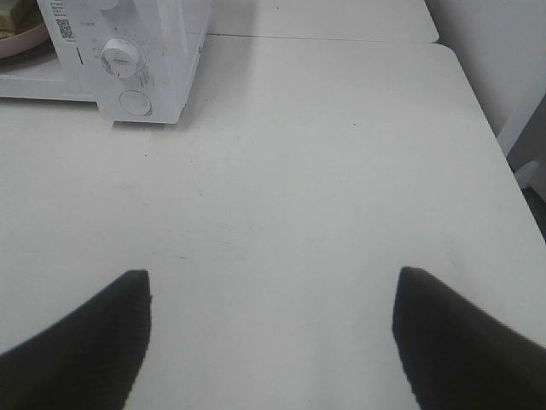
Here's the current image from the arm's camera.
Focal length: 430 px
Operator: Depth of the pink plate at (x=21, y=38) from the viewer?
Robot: 52.3 cm.
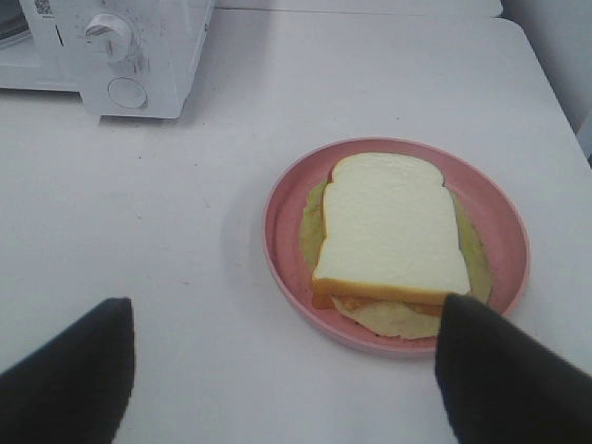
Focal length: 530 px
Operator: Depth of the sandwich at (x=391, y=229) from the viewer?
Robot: 39.5 cm.
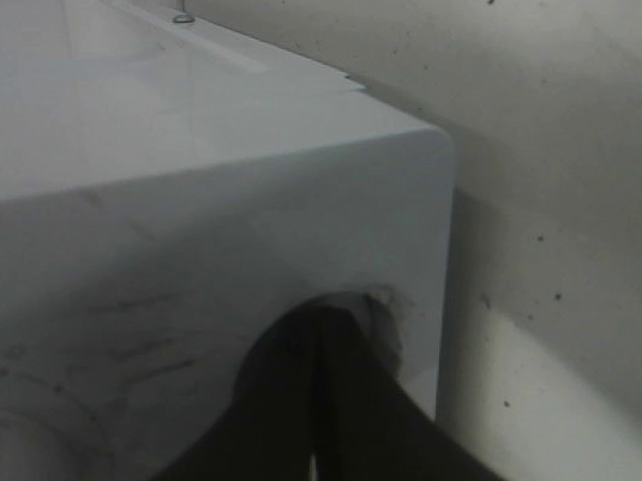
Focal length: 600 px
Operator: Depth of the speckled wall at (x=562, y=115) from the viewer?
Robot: 10.8 cm.
